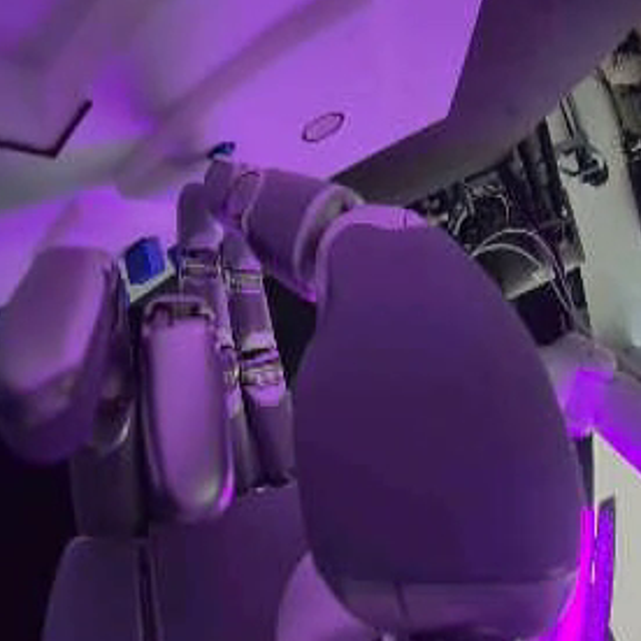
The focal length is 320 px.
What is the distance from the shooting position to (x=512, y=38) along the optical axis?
13.2cm

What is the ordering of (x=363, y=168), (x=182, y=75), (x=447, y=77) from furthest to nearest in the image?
(x=363, y=168) > (x=447, y=77) > (x=182, y=75)

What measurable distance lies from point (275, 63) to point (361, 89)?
0.056m

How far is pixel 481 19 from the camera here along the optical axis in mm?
108

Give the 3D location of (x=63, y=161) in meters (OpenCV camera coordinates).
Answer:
(-0.087, -0.042, 0.079)

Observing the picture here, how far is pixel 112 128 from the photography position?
8.1 cm

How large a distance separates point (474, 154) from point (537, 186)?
0.771 feet

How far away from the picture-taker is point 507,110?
255 mm

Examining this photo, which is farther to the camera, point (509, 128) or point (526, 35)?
point (509, 128)

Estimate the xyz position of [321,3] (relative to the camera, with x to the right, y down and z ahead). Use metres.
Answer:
(0.001, -0.074, 0.073)

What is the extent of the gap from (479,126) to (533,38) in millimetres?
143

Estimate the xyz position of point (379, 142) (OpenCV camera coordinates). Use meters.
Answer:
(0.042, -0.099, 0.204)

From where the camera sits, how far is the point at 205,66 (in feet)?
0.258

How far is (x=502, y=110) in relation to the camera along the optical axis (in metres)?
0.251

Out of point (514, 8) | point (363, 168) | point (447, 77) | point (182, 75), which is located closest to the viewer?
point (182, 75)

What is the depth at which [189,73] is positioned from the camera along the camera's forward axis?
0.255ft

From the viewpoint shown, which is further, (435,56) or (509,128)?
(509,128)

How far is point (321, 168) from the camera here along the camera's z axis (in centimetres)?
20.0

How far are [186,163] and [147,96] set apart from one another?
3.9cm

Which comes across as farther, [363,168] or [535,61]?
[363,168]

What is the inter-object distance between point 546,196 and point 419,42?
568 millimetres

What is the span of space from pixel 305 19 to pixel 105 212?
10.9 cm

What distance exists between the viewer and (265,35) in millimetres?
77
